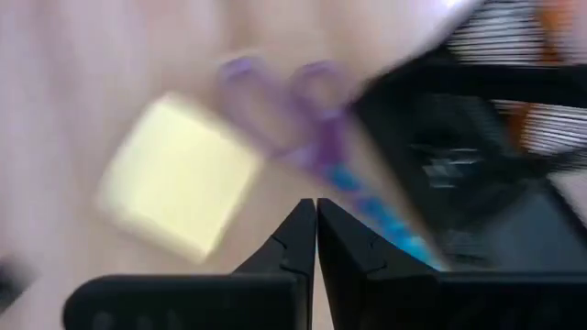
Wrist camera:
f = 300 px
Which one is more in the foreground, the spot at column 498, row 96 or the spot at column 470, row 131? The spot at column 498, row 96
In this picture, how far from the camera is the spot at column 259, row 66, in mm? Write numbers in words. Two hundred fourteen millimetres
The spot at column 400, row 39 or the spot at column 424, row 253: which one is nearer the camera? The spot at column 424, row 253
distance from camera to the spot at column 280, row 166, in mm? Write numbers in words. Two hundred two millimetres
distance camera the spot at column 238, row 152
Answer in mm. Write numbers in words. One hundred ninety-nine millimetres
